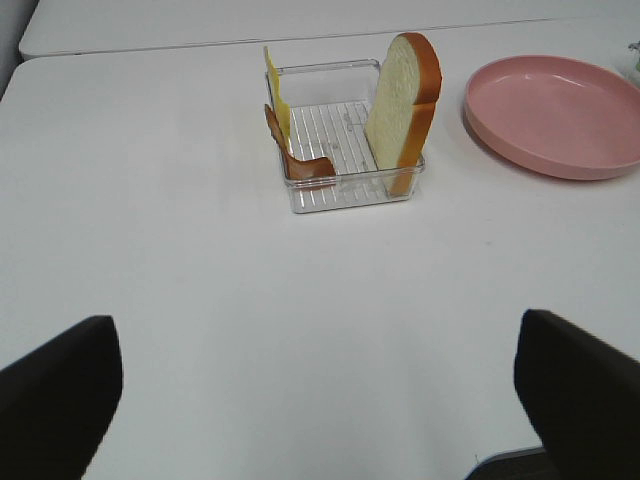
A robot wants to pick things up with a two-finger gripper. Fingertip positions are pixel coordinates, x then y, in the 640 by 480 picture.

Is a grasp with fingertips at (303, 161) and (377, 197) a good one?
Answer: No

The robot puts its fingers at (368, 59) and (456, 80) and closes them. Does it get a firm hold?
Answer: Yes

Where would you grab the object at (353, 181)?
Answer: [[342, 161], [360, 203]]

